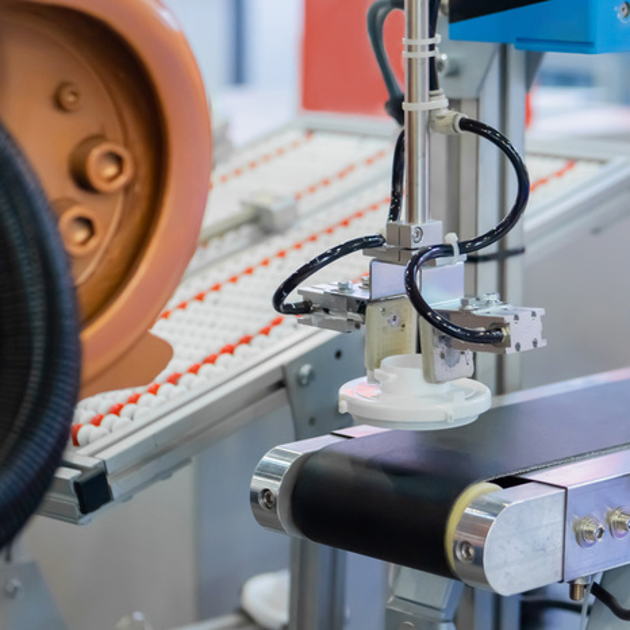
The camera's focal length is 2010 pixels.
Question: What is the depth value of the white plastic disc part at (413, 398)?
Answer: 1.310 metres

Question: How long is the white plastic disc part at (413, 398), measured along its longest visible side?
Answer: 0.100 metres

